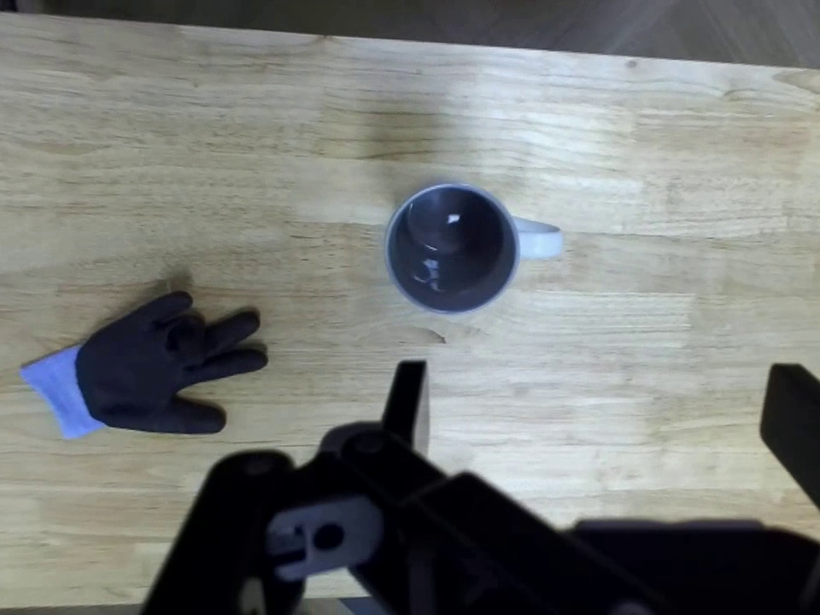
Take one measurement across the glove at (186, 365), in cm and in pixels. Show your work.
Real span ≈ 18.8 cm
Edges: (62, 429), (256, 329)
Span in pixels = sqrt((256 - 62)^2 + (429 - 329)^2) = 218 px
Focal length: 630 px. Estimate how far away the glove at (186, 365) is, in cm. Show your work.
Depth = focal length * real span / span in pixels = 630 * 18.8 / 218 = 54.3 cm
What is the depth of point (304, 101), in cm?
46.8
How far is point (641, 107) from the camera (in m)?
0.493
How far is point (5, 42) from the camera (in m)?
0.437
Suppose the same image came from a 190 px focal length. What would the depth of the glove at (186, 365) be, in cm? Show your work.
Depth = focal length * real span / span in pixels = 190 * 18.8 / 218 = 16.4 cm
